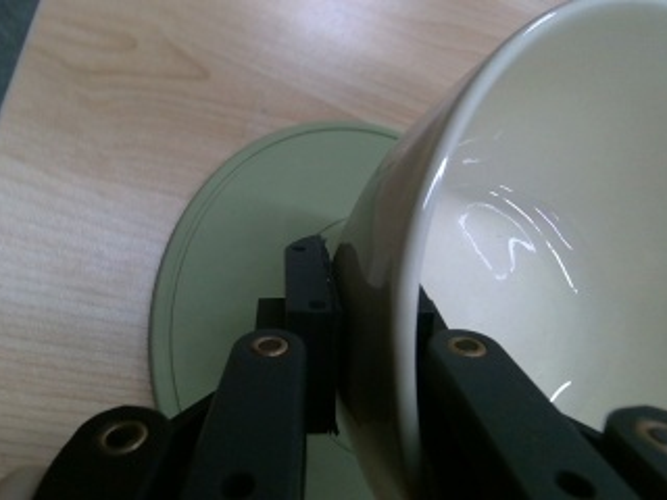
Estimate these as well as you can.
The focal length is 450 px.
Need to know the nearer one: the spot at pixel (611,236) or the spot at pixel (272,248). The spot at pixel (272,248) is nearer the lens.
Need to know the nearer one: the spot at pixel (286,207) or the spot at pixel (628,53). The spot at pixel (628,53) is nearer the lens.
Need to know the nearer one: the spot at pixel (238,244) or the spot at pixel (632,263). The spot at pixel (238,244) is nearer the lens.
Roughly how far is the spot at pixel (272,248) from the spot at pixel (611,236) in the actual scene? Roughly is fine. It comes to 13 cm.
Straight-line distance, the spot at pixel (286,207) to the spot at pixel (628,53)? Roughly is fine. 10 cm
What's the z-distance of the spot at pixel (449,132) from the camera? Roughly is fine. Its depth is about 8 cm.
